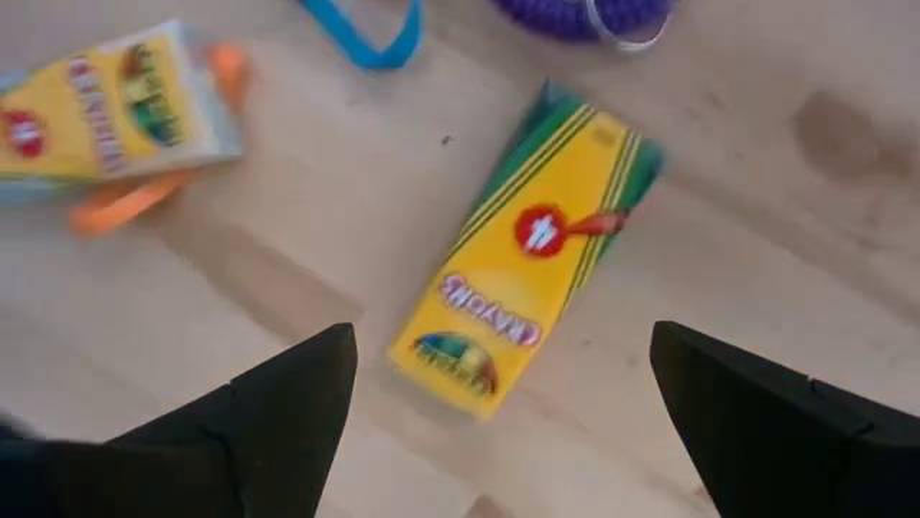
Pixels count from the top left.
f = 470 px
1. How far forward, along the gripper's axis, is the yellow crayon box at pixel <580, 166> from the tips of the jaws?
0.031 m
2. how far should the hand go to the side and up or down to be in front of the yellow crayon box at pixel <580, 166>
0.019 m to the right / 0.035 m up
